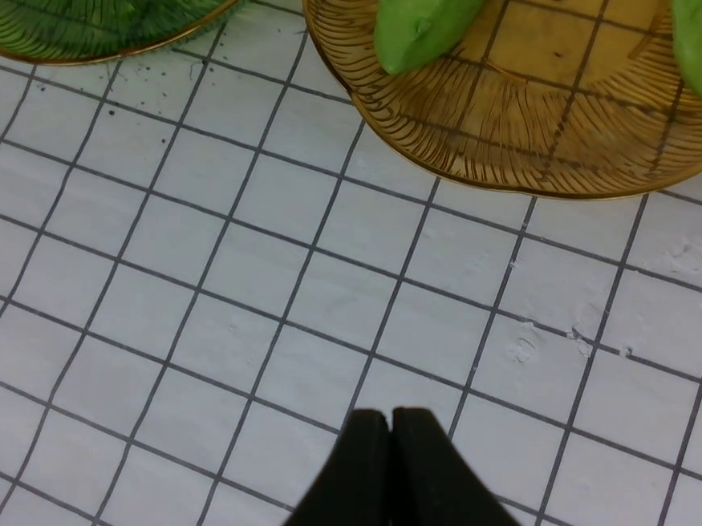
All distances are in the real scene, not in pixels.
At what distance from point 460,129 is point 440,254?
0.220ft

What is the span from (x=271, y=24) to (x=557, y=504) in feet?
0.96

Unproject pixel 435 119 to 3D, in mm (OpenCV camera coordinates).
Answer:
(44, -75, 379)

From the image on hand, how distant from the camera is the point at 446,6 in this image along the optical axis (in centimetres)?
35.1

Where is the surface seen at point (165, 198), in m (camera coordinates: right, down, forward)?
(-0.100, -0.035, 0.396)

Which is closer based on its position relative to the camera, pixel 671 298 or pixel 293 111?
pixel 671 298

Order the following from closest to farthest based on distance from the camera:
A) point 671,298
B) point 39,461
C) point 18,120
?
1. point 671,298
2. point 39,461
3. point 18,120

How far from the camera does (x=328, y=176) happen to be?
384mm

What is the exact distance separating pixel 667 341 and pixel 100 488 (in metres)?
0.28

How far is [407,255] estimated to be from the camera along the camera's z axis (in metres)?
0.37

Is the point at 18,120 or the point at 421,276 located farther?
the point at 18,120

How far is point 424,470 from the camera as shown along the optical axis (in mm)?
93

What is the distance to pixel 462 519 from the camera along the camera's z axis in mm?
81

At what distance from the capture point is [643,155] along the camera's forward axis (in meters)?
0.35

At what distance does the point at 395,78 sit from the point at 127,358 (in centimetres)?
20.2

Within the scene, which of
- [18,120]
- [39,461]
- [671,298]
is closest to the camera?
[671,298]

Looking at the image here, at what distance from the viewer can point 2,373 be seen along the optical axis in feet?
1.26

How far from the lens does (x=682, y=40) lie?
335 mm

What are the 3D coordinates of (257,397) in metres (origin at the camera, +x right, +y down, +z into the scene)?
(-0.046, 0.067, 0.360)

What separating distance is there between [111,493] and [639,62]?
1.116ft

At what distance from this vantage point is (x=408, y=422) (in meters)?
0.11

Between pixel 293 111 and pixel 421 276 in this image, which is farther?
pixel 293 111
